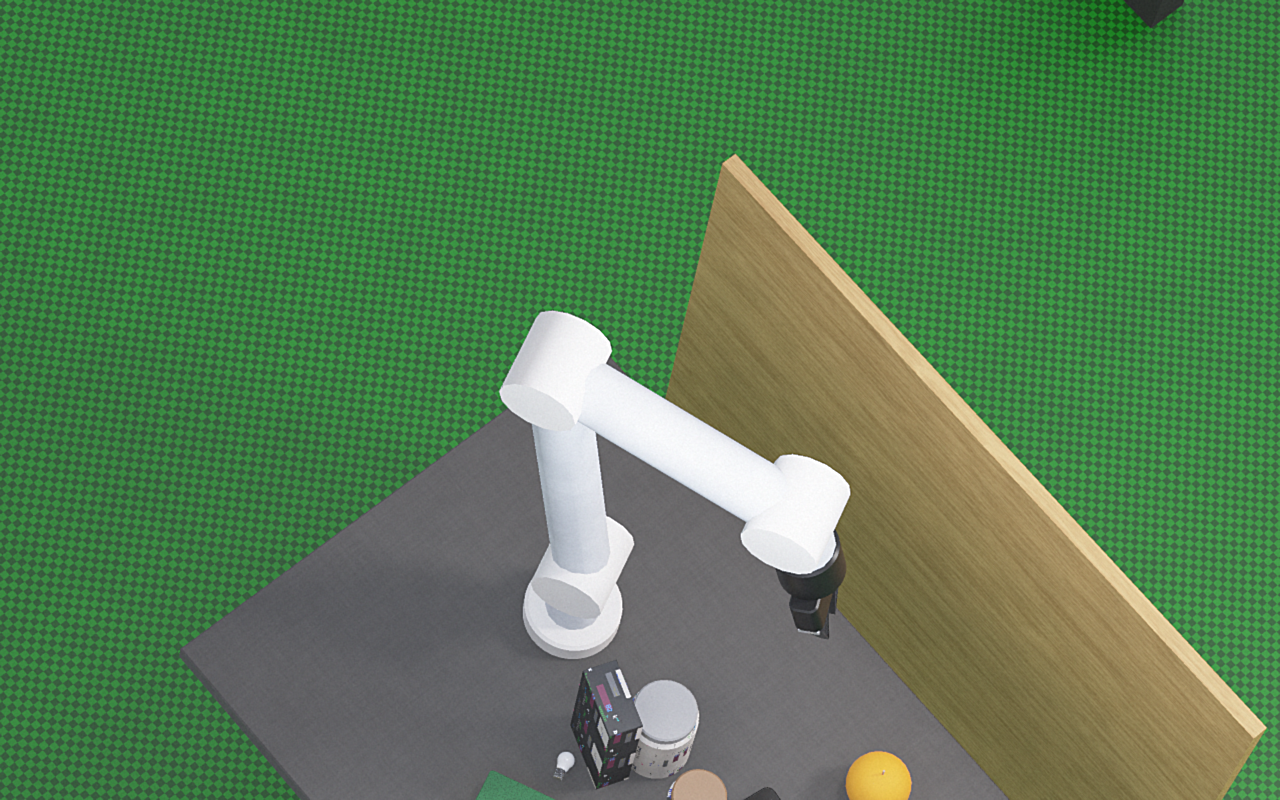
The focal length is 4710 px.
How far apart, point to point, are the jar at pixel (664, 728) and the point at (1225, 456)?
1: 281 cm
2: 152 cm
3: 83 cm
2

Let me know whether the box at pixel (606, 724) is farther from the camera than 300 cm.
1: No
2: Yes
2

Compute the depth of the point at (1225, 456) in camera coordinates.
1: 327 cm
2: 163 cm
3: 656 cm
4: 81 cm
3

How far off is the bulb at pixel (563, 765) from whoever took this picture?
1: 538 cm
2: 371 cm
1

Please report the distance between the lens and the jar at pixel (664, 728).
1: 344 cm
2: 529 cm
2

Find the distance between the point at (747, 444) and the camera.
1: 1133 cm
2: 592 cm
2

